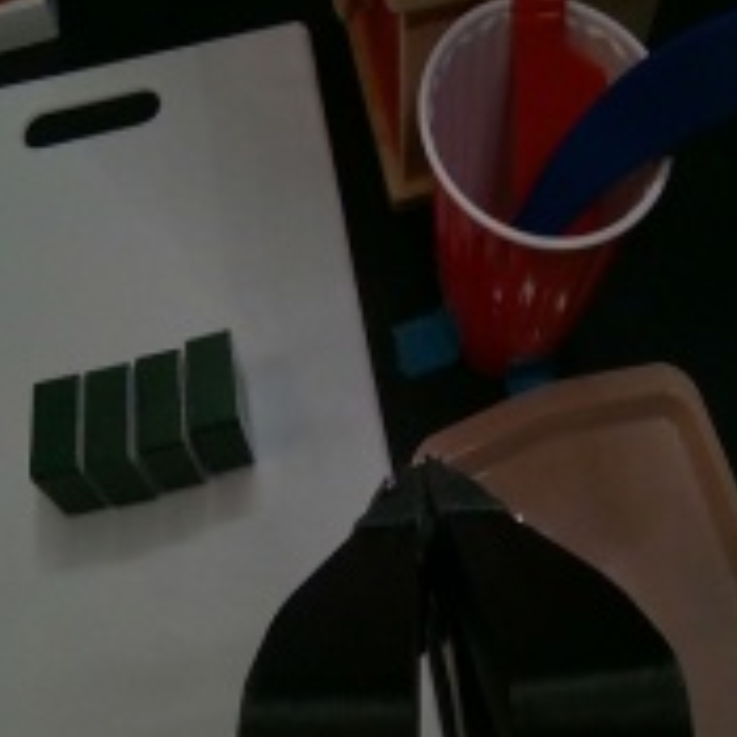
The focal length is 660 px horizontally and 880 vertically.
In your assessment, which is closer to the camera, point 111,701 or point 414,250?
point 111,701

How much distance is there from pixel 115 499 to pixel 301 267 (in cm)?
13.3

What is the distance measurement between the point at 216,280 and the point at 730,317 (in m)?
0.278

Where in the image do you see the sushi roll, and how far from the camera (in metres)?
(141, 427), 0.293 metres

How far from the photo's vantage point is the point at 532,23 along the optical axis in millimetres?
284

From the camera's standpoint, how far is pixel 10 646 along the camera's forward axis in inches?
11.66

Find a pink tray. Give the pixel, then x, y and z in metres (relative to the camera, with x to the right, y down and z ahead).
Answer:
(680,595), at (0.142, 0.078, 0.291)

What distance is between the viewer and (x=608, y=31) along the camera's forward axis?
280mm

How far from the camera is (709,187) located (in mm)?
381

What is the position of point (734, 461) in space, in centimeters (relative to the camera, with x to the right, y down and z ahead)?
(18.0, 3.4, 31.4)

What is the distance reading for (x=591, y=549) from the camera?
0.302 m

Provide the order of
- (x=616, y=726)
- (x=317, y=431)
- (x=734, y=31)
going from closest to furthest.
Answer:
(x=616, y=726) < (x=734, y=31) < (x=317, y=431)

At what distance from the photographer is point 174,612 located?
29.9 centimetres

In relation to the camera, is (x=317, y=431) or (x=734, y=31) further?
(x=317, y=431)

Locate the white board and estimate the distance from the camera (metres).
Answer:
(27, 722), 0.283 metres

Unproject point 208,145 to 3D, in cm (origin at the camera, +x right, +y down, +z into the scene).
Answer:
(-9.6, -10.1, 40.8)

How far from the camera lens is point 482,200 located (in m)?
0.333

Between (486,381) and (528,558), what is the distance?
0.247 meters

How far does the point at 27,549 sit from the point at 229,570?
9.7 centimetres

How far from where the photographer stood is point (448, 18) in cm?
31.0
